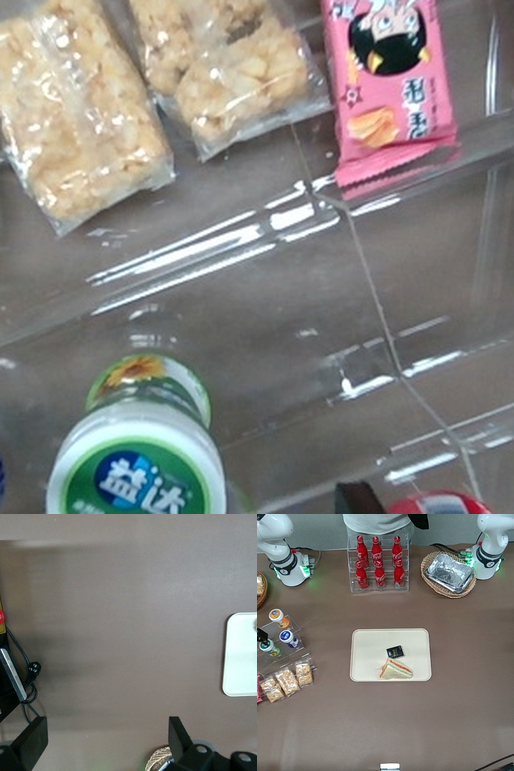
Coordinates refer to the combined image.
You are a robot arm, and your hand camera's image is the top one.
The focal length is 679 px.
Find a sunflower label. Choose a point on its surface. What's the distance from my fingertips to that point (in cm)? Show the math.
Where the fingertips would meet: pixel (146, 491), depth ≈ 15.5 cm
Sunflower label: pixel (137, 490), depth ≈ 20.4 cm
Forward = object depth − fingertip depth = 20.4 − 15.5 = 4.9 cm
Right of the fingertips ≈ -0.6 cm
Down from the fingertips ≈ 1.7 cm
Distance = √(forward² + right² + down²) = √(4.9² + (-0.6)² + 1.7²) = 5.2 cm
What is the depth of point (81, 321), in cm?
37.0
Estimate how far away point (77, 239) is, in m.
0.364
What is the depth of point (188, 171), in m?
0.360
